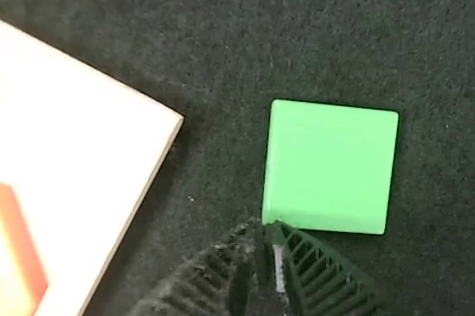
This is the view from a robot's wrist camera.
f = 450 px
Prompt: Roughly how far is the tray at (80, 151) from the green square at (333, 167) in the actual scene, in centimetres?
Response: ~7.1cm

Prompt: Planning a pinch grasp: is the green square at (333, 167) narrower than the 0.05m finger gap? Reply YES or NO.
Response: YES

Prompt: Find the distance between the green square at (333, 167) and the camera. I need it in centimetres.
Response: ~12.8cm

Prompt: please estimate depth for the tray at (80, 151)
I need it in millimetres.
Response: ~126mm

